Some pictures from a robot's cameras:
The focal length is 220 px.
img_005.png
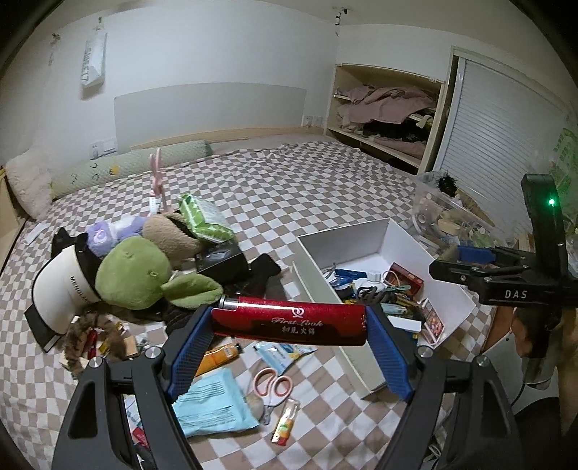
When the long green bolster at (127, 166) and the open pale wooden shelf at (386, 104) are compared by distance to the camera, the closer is the long green bolster.
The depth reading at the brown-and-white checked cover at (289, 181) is 34.5 inches.
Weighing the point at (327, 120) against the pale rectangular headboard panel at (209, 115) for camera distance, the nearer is the pale rectangular headboard panel at (209, 115).
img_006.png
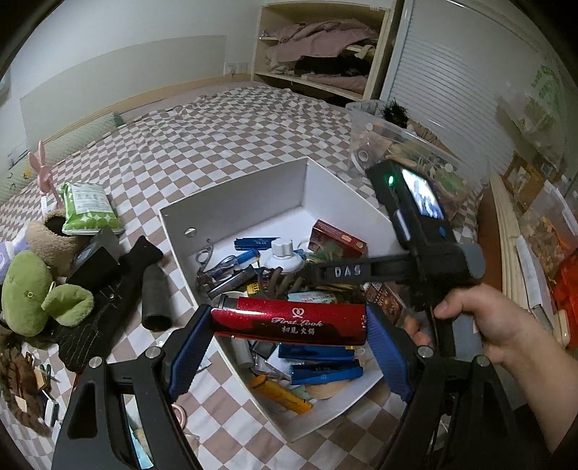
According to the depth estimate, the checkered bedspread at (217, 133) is 25.3 inches from the camera.
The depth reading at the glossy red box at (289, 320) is 4.1 inches.
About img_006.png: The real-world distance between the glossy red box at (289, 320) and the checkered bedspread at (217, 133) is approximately 28.2 inches.
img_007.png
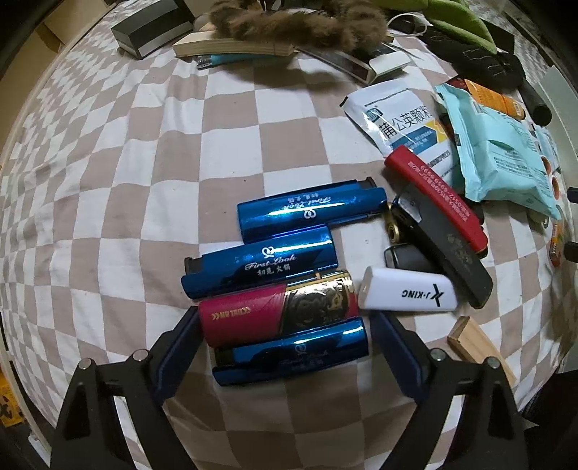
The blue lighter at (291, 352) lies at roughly 3.3 inches from the camera.
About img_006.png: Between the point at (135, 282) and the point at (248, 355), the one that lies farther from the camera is the point at (135, 282).
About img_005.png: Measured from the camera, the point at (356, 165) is 43.2 inches away.
